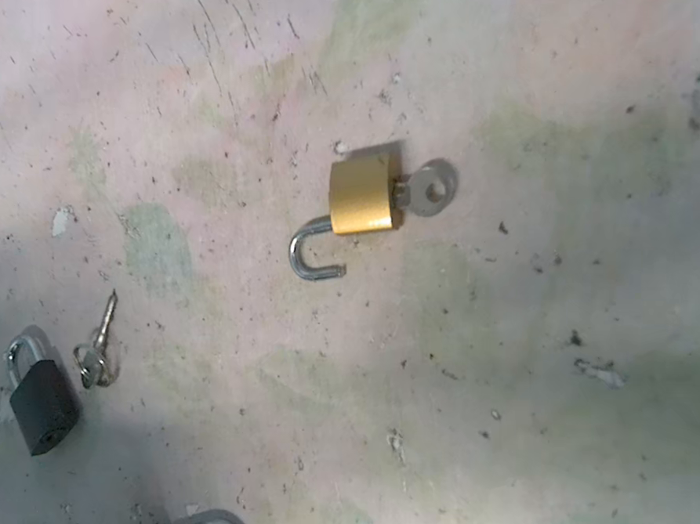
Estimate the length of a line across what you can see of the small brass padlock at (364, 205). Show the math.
Physical size ≈ 2.5 cm
Opposite edges: (336, 162), (381, 230)
Size in the image = √((381 − 336)² + (230 − 162)²) = 82 px
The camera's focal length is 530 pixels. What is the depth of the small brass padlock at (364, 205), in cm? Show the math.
Distance = focal length × physical size ÷ size in the image = 530 × 2.5 ÷ 82 = 16.2 cm
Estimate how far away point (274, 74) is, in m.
0.183
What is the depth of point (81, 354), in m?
0.235
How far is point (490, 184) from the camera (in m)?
0.148
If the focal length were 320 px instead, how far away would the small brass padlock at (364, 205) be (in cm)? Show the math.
Distance = focal length × physical size ÷ size in the image = 320 × 2.5 ÷ 82 = 9.8 cm
